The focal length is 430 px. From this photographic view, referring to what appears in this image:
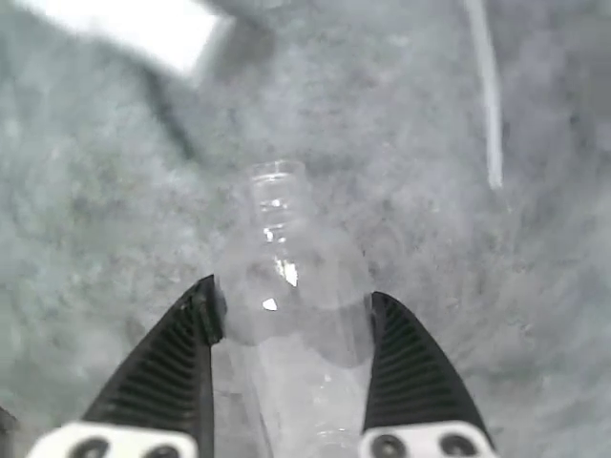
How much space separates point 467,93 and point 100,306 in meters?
0.132

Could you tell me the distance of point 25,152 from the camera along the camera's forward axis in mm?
122

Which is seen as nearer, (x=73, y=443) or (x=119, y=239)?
(x=73, y=443)

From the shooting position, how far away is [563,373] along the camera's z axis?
16.3 cm

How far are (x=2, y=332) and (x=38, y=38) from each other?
97mm

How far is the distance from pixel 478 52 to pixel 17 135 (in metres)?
0.129

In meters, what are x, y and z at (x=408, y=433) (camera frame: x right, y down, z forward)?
(0.017, 0.037, 0.079)

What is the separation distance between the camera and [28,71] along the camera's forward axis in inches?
4.47

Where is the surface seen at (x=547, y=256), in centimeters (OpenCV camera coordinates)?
(7.8, 0.9, 14.4)

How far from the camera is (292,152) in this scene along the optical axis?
0.415 ft

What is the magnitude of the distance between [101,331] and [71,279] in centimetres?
2.1

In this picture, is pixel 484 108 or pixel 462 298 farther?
pixel 462 298

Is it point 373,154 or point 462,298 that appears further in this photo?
point 462,298

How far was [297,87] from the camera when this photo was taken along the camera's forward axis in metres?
0.120

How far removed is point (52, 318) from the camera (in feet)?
0.472

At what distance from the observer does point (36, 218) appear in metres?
0.130

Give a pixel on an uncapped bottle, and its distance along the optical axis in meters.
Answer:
(277,239), 0.126 meters

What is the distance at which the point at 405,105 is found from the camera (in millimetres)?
123
